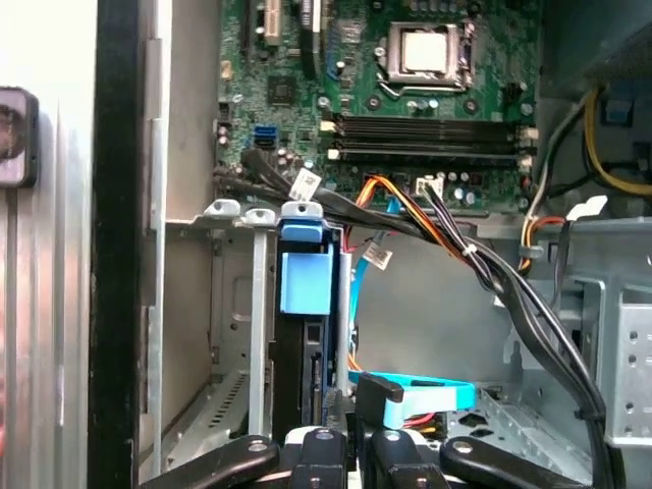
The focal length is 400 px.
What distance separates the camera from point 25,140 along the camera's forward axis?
0.32m

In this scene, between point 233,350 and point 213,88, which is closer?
point 213,88

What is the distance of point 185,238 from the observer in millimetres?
257

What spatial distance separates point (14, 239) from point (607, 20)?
0.46 metres

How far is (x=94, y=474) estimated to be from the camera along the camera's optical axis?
0.16 metres

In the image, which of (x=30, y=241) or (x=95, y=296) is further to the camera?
(x=30, y=241)

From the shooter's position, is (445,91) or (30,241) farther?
(30,241)

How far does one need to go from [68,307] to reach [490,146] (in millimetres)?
361

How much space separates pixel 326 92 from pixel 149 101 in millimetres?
177

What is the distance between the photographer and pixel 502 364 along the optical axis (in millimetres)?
334

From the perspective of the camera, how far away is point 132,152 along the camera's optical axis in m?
0.15

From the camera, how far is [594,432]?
19.6 cm

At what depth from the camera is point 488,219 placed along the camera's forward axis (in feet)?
1.05

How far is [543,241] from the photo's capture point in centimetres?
28.3

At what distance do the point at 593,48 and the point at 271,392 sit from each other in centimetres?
28.4

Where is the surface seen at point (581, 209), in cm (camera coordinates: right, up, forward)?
(15.8, 2.5, 24.7)

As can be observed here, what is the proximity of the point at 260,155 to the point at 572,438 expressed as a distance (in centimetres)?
26.8

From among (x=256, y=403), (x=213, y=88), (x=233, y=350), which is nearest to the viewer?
(x=256, y=403)

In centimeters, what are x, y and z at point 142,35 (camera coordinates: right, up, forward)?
(-7.1, 8.3, 15.4)

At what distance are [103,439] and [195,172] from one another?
0.16 metres

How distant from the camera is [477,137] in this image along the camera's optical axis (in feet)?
0.99

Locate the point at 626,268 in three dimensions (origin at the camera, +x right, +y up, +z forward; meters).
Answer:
(0.157, -0.010, 0.209)

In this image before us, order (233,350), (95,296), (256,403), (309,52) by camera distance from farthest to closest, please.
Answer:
(233,350) > (309,52) > (256,403) > (95,296)
